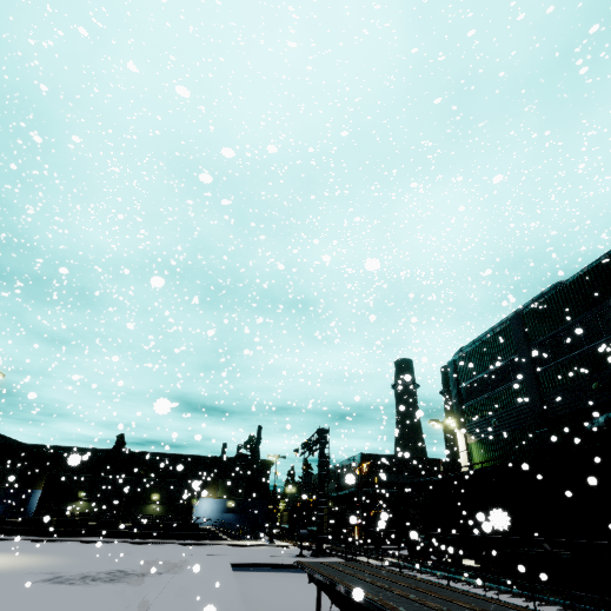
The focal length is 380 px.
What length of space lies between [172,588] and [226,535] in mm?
41664

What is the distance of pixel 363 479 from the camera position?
47837 mm

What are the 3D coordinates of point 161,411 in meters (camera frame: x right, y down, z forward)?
(-0.82, 0.63, 2.17)

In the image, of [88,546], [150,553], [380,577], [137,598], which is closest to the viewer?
[380,577]

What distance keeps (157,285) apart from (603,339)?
72.7ft

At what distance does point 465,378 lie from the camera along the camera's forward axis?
1156 inches

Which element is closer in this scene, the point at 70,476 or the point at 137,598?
the point at 137,598

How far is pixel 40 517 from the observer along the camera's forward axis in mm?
38852

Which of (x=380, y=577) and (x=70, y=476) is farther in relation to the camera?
(x=70, y=476)

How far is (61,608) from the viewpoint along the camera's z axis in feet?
34.5

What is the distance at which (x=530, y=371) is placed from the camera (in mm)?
22599

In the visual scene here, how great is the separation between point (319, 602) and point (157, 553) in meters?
25.8

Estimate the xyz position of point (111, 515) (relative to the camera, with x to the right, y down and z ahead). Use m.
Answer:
(-22.47, 24.64, 42.89)

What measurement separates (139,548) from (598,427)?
119ft

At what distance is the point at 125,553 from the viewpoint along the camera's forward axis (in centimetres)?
2685

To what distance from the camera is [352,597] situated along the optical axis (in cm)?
546

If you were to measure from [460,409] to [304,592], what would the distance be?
19.0 metres

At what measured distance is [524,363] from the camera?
23.2 metres

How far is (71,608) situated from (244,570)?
13564 millimetres

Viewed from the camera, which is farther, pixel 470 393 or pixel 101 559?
pixel 470 393

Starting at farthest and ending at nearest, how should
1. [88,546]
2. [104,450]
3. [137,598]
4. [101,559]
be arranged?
[104,450] → [88,546] → [101,559] → [137,598]

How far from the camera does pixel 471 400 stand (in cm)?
2809

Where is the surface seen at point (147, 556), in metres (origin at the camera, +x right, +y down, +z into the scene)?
(-11.06, 17.84, 25.73)
